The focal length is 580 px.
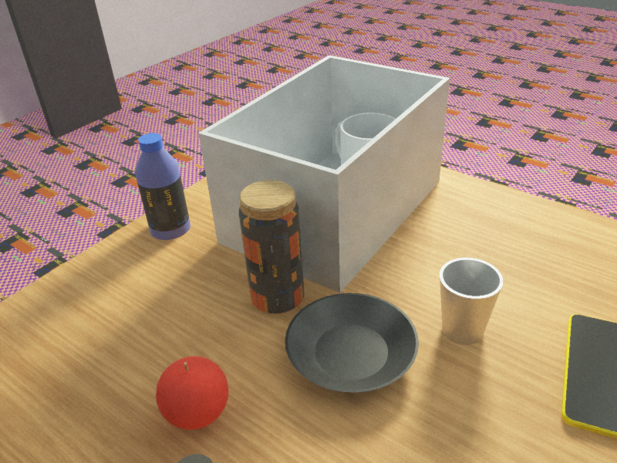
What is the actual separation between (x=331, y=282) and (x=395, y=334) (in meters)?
0.113

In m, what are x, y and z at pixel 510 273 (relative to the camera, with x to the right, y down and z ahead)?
(0.255, 0.053, 0.738)

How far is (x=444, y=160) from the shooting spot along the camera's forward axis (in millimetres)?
2769

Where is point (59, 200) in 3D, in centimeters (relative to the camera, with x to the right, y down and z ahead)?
(-112.6, -14.1, 263.7)

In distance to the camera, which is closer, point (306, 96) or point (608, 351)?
point (608, 351)

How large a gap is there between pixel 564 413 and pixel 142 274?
1.714ft

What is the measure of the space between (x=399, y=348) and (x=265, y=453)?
0.181 meters

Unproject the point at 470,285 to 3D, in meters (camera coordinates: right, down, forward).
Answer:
(0.181, 0.061, 0.656)

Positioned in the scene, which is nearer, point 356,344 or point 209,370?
point 209,370

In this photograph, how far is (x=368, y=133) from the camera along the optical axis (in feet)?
2.955

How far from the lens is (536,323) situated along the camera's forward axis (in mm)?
667

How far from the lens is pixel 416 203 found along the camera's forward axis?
2.826 ft

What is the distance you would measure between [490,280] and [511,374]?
3.94 inches

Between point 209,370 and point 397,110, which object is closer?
point 209,370

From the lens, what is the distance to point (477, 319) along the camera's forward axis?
24.23 inches

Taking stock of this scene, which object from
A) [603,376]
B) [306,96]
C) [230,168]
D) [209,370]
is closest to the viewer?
[209,370]

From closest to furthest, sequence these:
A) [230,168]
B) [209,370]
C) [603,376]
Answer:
[209,370] < [603,376] < [230,168]

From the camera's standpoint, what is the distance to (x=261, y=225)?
0.616 meters

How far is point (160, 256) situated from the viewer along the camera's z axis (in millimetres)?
798

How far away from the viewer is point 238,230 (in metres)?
0.774

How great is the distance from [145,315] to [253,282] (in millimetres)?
143

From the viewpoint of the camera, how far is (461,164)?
272.7 cm

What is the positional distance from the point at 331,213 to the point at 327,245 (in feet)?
0.158
